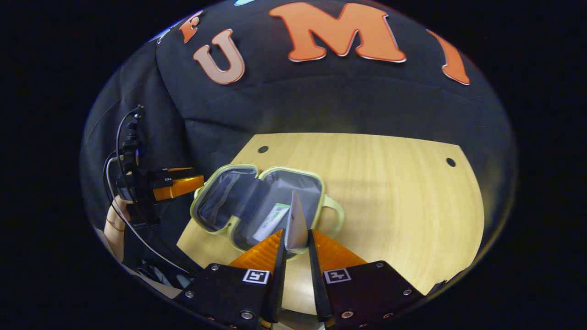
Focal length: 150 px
the surface at 317,191 depth (from camera) (centimetres): 44.3
the surface at 277,77 z-depth (centimetres): 44.4
distance from the surface at 294,217 to the surface at 268,124 (centimetres): 67.2
the surface at 294,217 depth value (centimetres): 11.8
